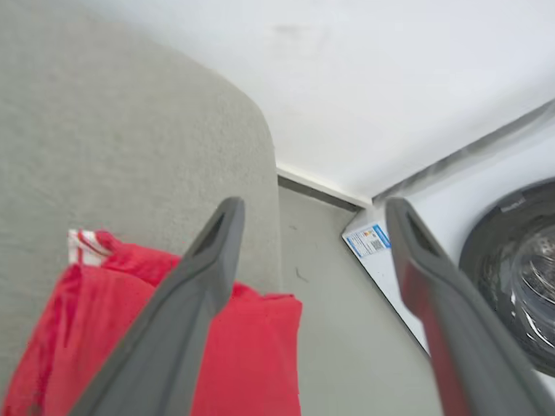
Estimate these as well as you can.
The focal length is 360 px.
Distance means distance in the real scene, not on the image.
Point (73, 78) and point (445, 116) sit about 63.4 centimeters from each other.
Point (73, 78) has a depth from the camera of 30.0 centimeters.
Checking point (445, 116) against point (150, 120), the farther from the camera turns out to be point (445, 116).
